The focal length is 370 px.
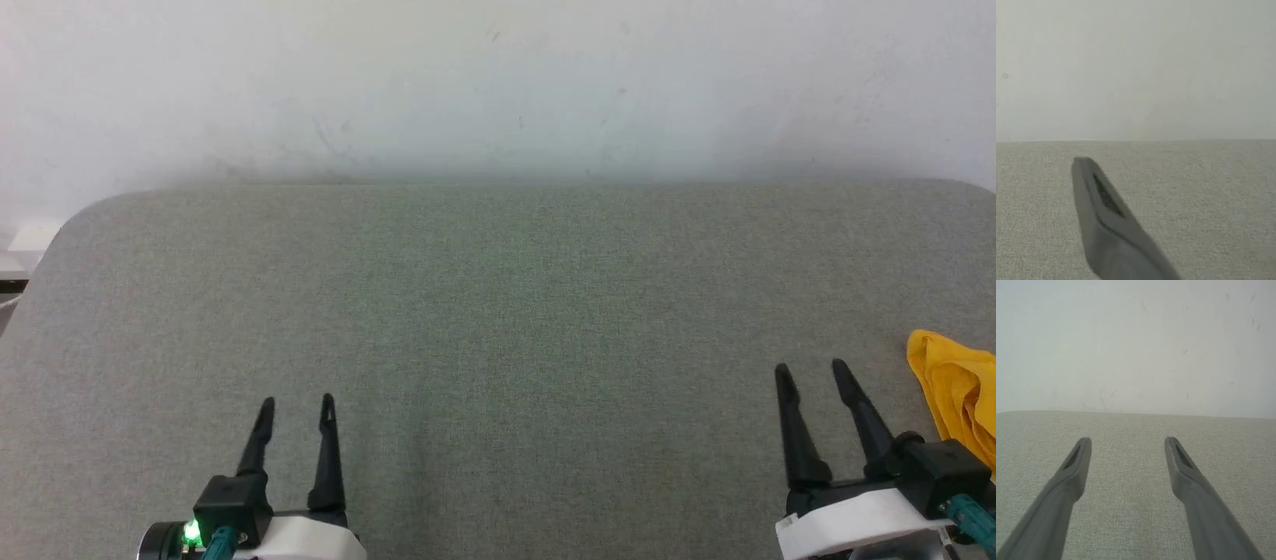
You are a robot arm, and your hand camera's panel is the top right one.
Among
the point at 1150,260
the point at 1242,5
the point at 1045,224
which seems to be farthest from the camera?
the point at 1242,5

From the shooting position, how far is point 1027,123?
23.17 inches

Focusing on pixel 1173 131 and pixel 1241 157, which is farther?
pixel 1173 131

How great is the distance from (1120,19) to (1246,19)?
0.166 meters

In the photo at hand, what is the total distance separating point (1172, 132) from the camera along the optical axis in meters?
0.641

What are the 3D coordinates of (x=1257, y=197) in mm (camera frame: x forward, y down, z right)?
(379, 50, 100)

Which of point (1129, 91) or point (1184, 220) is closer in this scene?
point (1184, 220)

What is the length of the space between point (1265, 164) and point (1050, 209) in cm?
23.7

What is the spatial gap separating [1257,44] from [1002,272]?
18.90 inches

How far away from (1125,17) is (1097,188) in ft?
1.548

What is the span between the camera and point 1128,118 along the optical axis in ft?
2.019

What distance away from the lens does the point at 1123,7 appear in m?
0.526

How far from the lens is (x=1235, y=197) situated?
37.3 centimetres

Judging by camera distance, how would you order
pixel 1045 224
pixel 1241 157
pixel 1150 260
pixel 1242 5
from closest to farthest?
pixel 1150 260 < pixel 1045 224 < pixel 1241 157 < pixel 1242 5

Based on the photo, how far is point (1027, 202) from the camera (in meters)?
0.320

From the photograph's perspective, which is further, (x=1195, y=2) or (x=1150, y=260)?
(x=1195, y=2)

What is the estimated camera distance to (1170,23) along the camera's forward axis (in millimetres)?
552

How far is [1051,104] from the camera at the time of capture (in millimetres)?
579

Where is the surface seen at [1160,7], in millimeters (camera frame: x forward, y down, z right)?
(536, -180, 33)

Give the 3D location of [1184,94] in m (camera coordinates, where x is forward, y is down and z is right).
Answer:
(0.611, -0.068, 0.067)

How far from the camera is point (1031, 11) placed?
19.71 inches

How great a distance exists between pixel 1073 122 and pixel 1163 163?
0.228 meters
